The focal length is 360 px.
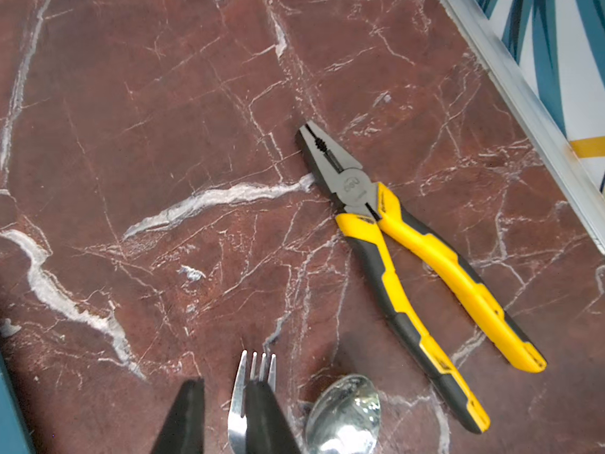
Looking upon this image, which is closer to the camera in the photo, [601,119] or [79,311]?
[79,311]

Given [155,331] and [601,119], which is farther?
[601,119]

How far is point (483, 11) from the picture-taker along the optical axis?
1.066 ft

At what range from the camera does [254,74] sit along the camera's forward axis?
22.4 centimetres

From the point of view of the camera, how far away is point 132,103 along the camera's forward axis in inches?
8.00

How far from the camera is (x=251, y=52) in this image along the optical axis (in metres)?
0.23

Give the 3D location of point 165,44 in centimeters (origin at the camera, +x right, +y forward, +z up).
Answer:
(-8.8, 21.2, 11.1)

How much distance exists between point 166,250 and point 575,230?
250mm

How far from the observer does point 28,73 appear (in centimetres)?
18.8

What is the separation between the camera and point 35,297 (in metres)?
0.18

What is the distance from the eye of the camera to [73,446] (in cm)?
17.9

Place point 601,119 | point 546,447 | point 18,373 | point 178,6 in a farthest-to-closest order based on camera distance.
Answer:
point 601,119 > point 546,447 > point 178,6 > point 18,373

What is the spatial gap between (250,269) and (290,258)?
0.081 ft

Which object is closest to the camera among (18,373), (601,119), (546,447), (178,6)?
(18,373)

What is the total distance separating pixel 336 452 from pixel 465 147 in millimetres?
183

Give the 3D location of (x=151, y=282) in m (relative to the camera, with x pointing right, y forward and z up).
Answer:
(-0.088, 0.197, -0.030)

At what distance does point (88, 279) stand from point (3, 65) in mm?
140

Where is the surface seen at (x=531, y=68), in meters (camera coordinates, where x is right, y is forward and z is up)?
(0.175, 0.321, 0.118)

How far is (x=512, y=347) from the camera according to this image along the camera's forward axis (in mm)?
228

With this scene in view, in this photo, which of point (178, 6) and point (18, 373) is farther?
point (178, 6)

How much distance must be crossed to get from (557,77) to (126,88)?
12.43 inches

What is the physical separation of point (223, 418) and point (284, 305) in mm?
66

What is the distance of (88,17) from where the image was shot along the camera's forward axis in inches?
7.91
